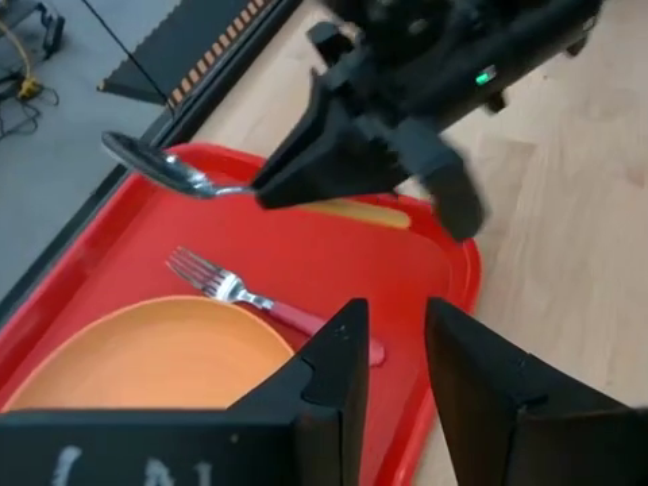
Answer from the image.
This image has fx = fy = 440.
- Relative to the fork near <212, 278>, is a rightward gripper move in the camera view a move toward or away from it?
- away from
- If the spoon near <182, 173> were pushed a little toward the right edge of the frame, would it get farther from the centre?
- no
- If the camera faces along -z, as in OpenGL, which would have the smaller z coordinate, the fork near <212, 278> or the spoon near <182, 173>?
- the fork
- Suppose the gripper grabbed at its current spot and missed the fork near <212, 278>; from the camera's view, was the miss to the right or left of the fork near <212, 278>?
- right
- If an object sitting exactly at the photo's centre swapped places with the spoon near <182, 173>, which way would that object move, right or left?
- left
